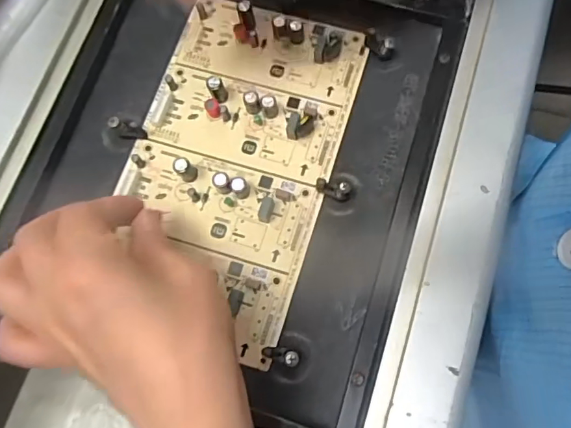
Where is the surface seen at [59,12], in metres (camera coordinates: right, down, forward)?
(-0.153, -0.136, 0.327)

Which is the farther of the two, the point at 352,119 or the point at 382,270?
the point at 352,119

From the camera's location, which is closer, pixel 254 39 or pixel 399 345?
pixel 399 345

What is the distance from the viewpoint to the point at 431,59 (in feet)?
1.008

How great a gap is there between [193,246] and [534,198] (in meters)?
0.199

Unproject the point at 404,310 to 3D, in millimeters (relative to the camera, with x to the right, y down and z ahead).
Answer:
(68, 55, 262)

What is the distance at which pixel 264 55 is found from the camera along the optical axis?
1.039 ft

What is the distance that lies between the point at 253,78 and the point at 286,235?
0.109 meters

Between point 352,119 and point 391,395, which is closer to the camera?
point 391,395

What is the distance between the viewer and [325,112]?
11.89 inches

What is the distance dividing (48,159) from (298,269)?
0.577ft

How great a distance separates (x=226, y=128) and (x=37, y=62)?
0.453 feet

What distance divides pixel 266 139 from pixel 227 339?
145 millimetres

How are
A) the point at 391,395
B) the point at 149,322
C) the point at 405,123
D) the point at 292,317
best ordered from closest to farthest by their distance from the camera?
the point at 149,322 → the point at 391,395 → the point at 292,317 → the point at 405,123

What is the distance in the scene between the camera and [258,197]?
291 mm

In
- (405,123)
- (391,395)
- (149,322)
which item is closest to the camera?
(149,322)

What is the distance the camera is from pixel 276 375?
26.1cm

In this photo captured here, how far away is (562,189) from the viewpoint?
24.0 cm

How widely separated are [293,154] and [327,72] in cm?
6.1

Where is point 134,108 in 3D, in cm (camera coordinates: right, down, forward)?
(-10.0, -7.0, 31.6)

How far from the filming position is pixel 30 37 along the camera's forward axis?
1.060 feet

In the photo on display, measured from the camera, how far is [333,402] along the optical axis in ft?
0.825

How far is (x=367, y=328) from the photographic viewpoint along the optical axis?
262mm
